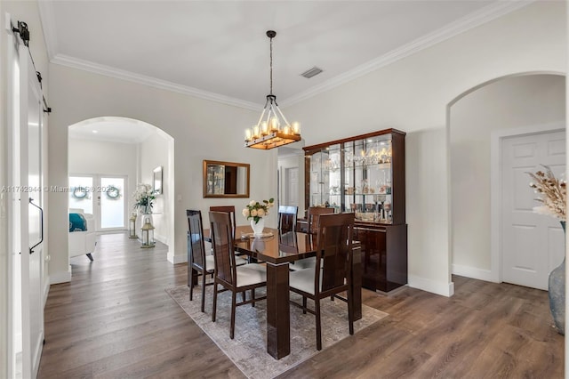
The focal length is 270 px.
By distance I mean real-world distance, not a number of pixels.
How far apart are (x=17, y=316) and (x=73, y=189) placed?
7.95 metres

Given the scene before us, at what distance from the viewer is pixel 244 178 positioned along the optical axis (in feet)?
18.7

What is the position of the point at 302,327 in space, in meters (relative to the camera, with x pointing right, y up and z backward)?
(0.17, -1.27, -2.52)

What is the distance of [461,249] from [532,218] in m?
0.96

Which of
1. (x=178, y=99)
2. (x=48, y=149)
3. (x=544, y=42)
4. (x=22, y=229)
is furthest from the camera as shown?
(x=178, y=99)

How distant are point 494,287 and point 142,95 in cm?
586

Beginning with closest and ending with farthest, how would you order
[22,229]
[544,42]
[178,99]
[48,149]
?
[22,229] → [544,42] → [48,149] → [178,99]

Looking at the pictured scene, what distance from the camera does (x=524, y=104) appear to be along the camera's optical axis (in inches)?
139

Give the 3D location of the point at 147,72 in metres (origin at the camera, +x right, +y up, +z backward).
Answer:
(-2.15, 1.83, -4.30)

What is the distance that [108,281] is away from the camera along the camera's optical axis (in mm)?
3818

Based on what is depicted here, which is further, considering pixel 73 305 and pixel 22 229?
pixel 73 305

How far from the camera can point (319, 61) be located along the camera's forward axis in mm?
4000

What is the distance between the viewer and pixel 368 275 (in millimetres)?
3541

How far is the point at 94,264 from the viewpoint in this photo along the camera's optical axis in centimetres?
472

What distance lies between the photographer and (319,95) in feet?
16.3

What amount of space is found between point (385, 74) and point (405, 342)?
3394mm

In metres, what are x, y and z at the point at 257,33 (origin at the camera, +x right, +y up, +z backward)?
(-0.32, 1.86, -3.28)

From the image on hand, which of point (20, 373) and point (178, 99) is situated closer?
point (20, 373)

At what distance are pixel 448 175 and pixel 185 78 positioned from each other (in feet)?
13.7

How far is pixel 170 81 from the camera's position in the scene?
4645 mm

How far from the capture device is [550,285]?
97.5 inches

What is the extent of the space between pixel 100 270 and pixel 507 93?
6.46 metres

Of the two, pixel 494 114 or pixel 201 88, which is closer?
pixel 494 114
